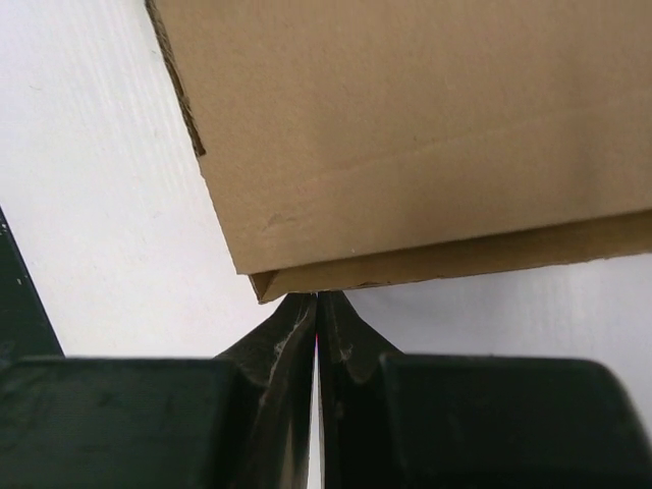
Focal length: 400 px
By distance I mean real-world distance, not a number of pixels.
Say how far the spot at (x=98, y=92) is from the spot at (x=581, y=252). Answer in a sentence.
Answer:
distance from the spot at (x=98, y=92) to the spot at (x=581, y=252) is roughly 186 mm
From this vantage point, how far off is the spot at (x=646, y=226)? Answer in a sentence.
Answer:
Seen from the camera, the spot at (x=646, y=226) lies at a depth of 100 mm.
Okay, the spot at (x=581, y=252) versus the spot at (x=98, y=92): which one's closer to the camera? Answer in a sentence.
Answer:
Of the spot at (x=581, y=252) and the spot at (x=98, y=92), the shallower in depth is the spot at (x=581, y=252).
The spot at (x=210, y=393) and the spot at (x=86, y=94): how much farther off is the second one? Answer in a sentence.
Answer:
Along the optical axis, the spot at (x=86, y=94) is offset behind the spot at (x=210, y=393) by 139 mm.
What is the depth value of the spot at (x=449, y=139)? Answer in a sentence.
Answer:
Judging by eye, the spot at (x=449, y=139) is 96 mm from the camera.
